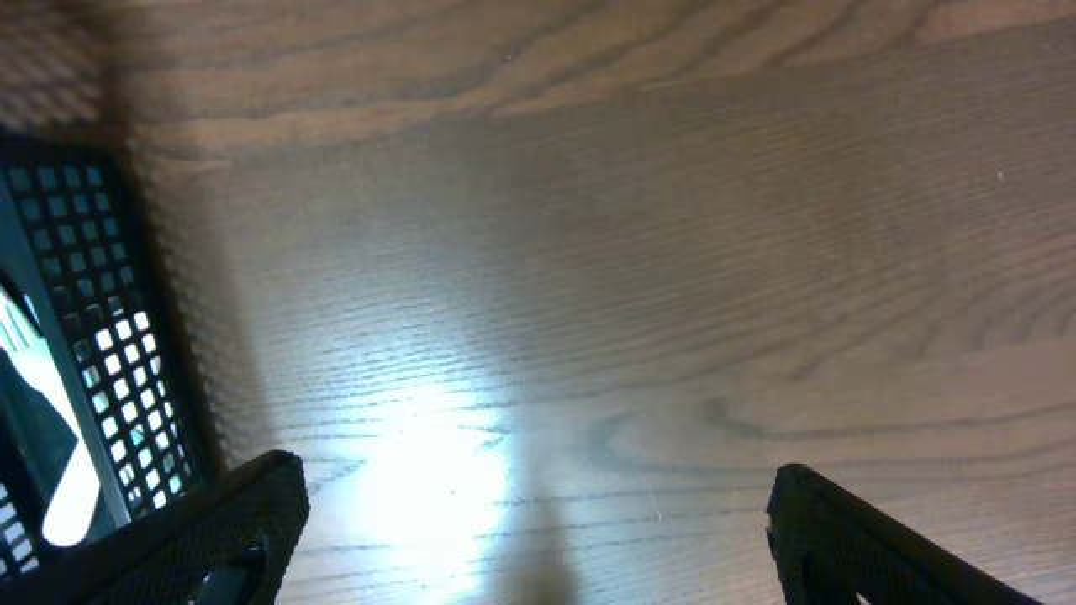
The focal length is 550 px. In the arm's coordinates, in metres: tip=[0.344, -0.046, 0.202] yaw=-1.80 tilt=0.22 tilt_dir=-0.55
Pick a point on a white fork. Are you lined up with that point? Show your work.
White fork: pixel (69, 515)
Going straight down, the gripper lands at: (507, 279)
Gap right in the picture ≈ -0.252 m
Gap up in the picture ≈ -0.135 m
Picture right, in the arm's axes = (cos(yaw), sin(yaw)) = (cos(-1.80), sin(-1.80)) = (-0.227, -0.974)
Picture up, in the arm's axes = (-sin(yaw), cos(yaw)) = (0.974, -0.227)
Move = gap right × picture right + gap up × picture up = -0.252 × (-0.227, -0.974) + (-0.135) × (0.974, -0.227) = (-0.074, 0.276) m
Goal = tip + move = (0.344, -0.046) + (-0.074, 0.276) = (0.270, 0.230) m
Length of the move = √((-0.074)² + 0.276²) = 0.286 m
Lined up (within 0.02 m)? 0.286 ≥ 0.02, so no
